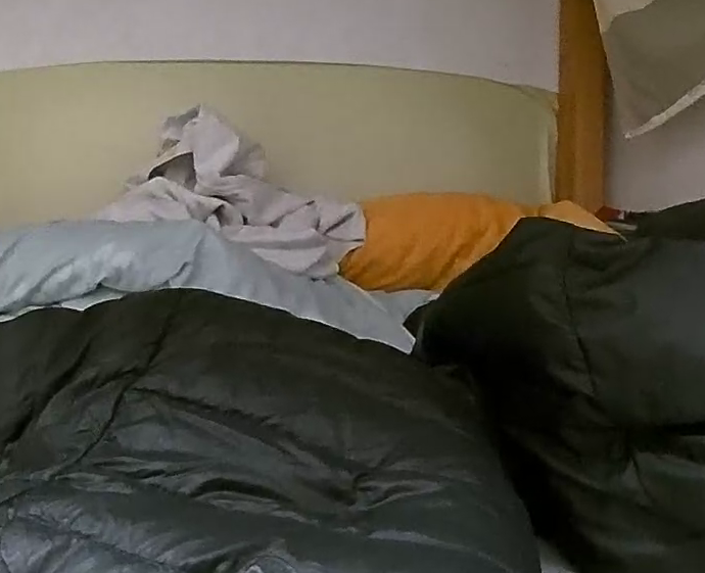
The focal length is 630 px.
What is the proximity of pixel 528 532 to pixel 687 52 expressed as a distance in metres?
0.826

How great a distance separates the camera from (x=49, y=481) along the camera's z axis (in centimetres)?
20.5

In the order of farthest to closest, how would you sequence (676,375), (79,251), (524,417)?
(79,251) > (524,417) > (676,375)

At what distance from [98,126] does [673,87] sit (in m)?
0.921

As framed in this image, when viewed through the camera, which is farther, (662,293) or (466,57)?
(466,57)

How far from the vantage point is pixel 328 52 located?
108.9cm

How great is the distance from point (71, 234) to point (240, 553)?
1.941 feet

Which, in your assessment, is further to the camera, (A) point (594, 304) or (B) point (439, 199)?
(B) point (439, 199)

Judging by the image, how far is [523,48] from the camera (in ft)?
3.805

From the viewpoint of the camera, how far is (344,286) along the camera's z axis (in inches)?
33.66

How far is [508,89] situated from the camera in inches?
45.47

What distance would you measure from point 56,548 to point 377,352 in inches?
7.17

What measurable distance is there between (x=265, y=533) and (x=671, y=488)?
21.0cm

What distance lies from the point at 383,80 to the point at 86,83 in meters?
0.530

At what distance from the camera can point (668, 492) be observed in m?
0.276

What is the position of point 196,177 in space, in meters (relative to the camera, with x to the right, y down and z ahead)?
(-0.226, -0.163, 0.889)

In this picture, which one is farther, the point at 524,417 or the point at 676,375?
the point at 524,417

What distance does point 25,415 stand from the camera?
24.6cm

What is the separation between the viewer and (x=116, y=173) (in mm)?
1016

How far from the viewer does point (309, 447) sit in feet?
0.763

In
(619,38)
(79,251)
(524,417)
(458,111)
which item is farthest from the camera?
(458,111)

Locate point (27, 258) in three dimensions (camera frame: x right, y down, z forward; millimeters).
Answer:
(-369, -46, 647)

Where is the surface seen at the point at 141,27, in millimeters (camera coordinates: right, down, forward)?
(-383, -478, 1025)
